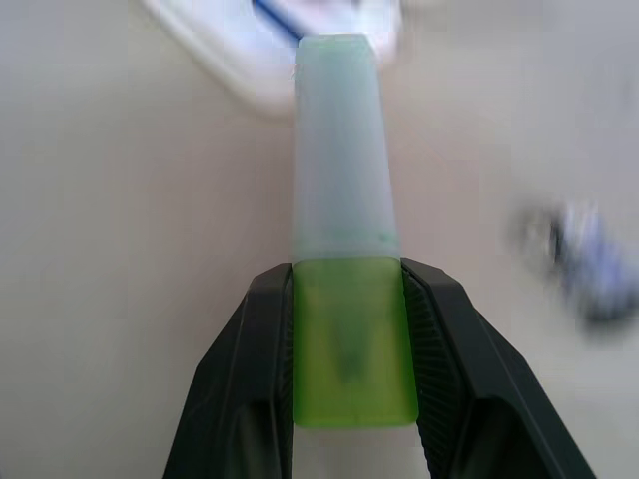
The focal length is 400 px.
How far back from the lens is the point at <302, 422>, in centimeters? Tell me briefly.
I'd estimate 7.7 cm.
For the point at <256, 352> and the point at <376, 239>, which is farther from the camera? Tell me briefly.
The point at <376, 239> lies farther out.
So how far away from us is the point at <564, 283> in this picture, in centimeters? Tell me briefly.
13.8 cm.
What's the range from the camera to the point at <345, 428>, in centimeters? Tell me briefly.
Around 7.5 cm.
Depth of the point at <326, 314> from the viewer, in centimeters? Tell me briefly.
Somewhere near 8.2 cm.
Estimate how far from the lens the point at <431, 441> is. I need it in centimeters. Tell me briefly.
The camera is 7.0 cm from the point at <431, 441>.
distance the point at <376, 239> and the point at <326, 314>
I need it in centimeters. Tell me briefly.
They're about 2.1 cm apart.
